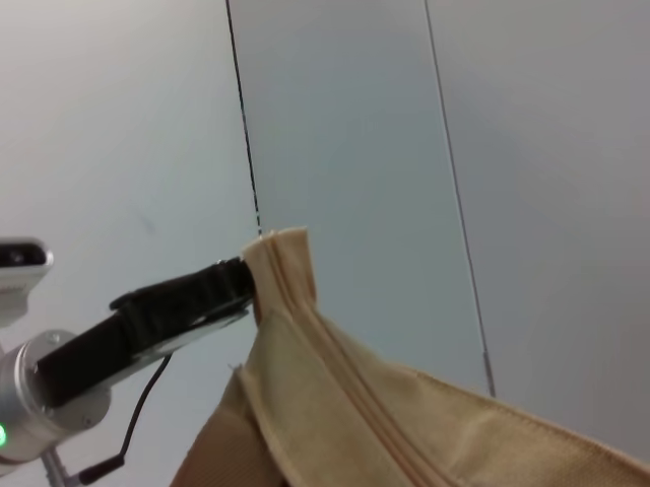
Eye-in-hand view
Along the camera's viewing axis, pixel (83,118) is 812mm out.
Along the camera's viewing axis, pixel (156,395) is 814mm out.
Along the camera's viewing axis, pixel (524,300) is 528mm out.
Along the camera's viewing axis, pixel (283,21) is 822mm out.
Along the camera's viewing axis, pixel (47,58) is 800mm out.
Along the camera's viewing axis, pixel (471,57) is 564mm out.
